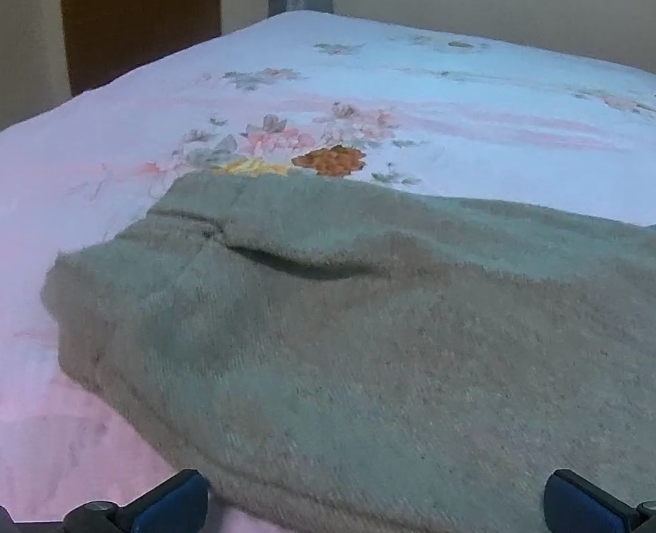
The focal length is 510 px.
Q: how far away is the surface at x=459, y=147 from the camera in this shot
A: 43.3 centimetres
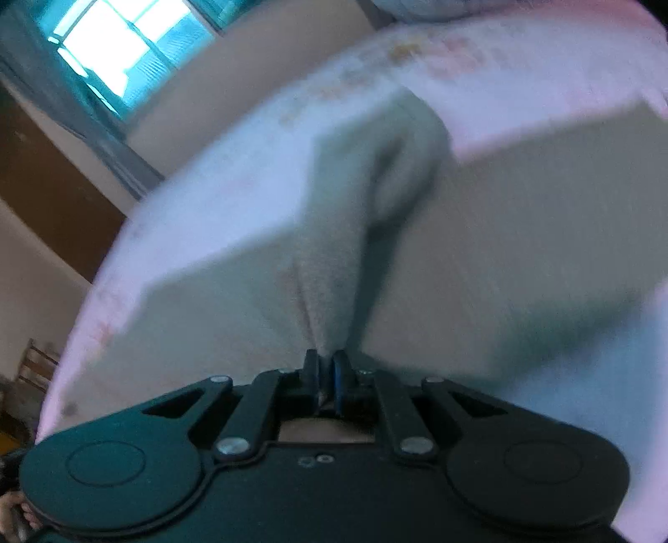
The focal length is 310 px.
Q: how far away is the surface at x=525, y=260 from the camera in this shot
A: 13.9 centimetres
